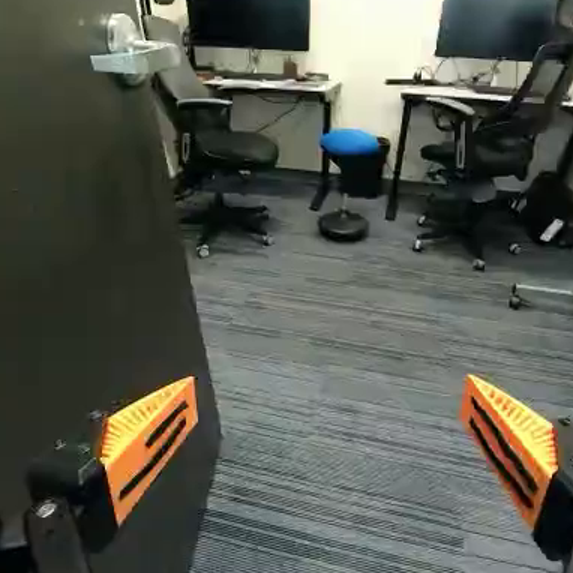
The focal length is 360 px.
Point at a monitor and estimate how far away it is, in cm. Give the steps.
Location: (234, 12)
Endpoints: (189, 13), (309, 16)
Size in pixels = √((309 − 189)² + (16 − 13)²) = 120 px
Actual size ≈ 78.8 cm
Distance from the camera = focal length × actual size ÷ size in pixels = 360 × 78.8 ÷ 120 = 236.4 cm
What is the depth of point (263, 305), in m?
1.671
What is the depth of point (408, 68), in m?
2.440
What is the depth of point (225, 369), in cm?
134.7
